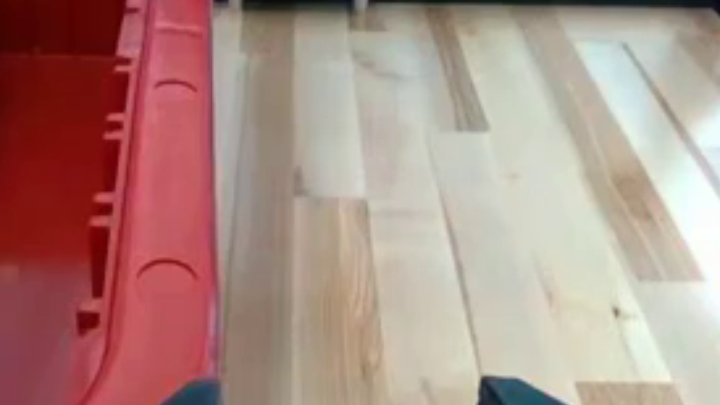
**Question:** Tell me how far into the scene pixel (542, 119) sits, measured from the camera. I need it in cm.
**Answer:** Approximately 61 centimetres

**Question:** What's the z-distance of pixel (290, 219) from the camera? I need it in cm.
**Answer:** Approximately 50 centimetres

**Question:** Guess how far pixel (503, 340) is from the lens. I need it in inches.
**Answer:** Approximately 17 inches

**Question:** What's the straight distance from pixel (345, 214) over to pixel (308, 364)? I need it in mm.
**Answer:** Approximately 124 millimetres

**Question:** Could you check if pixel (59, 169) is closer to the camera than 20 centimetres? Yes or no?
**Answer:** No

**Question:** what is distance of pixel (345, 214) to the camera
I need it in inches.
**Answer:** Approximately 20 inches

